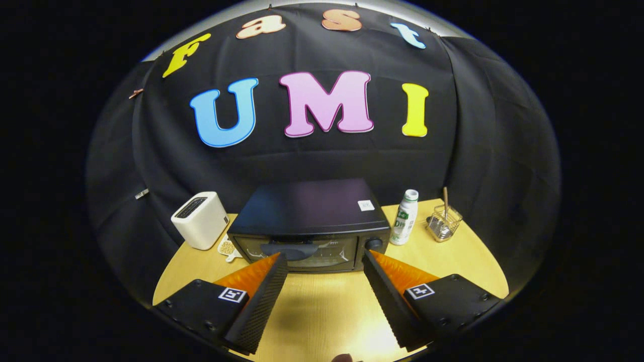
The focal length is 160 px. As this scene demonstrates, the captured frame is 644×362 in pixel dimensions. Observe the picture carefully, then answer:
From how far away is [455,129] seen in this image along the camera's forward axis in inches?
27.19

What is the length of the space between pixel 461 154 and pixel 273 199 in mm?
997

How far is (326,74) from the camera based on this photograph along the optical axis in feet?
1.742

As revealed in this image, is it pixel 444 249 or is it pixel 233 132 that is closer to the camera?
pixel 444 249

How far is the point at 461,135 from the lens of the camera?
26.19 inches

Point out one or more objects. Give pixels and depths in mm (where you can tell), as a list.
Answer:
- wooden table (327, 311)
- white bottle (405, 217): 378 mm
- small wire basket (444, 223)
- white toaster (200, 219): 419 mm
- door handle (289, 250)
- toaster oven (309, 223): 297 mm

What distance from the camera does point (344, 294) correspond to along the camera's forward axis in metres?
0.307

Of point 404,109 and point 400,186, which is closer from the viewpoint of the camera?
point 404,109

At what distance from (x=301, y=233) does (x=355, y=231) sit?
93 mm

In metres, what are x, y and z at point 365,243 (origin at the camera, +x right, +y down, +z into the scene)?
(0.072, 0.121, 0.289)

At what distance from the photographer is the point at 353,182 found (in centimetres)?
43.4

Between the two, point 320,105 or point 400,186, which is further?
point 400,186

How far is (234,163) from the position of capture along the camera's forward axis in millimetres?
666

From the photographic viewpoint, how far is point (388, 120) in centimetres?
65.0

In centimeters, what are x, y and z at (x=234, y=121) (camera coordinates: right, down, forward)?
(-39.8, -32.9, 58.0)

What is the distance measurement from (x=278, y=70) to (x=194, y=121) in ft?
1.568

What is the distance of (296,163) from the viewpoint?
70.4 centimetres

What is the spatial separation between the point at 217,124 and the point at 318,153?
1.622ft
